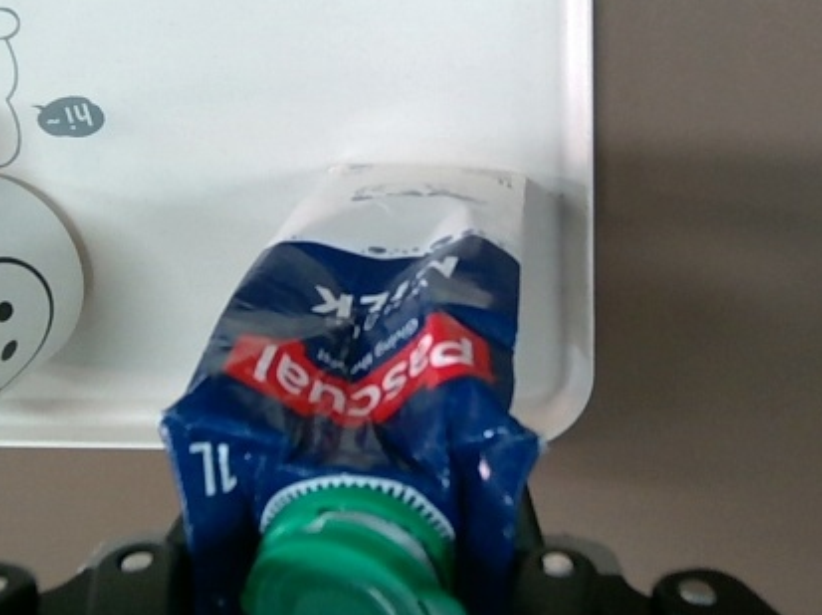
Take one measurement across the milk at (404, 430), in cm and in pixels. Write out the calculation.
True span ~ 5.6 cm
Opposite edges: (164, 427), (538, 433)
Span in pixels = sqrt((538 - 164)**2 + (433 - 427)**2) = 374 px
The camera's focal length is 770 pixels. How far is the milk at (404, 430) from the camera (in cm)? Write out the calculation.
Distance = focal length * true span / span in pixels = 770 * 5.6 / 374 = 11.5 cm
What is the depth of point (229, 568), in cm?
11.8
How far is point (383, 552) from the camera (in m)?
0.106
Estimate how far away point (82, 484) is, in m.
0.348
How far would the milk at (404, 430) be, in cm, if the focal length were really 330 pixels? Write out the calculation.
Distance = focal length * true span / span in pixels = 330 * 5.6 / 374 = 4.9 cm
